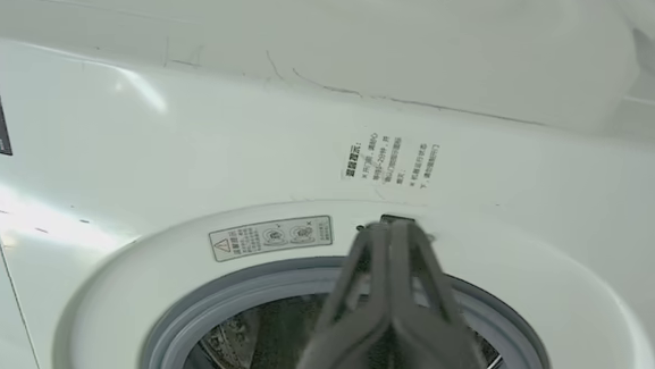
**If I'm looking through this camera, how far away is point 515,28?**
406 mm

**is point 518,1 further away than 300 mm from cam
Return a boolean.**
true

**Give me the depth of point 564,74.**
348 mm

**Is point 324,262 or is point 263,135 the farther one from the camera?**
point 324,262

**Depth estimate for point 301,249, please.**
376 mm

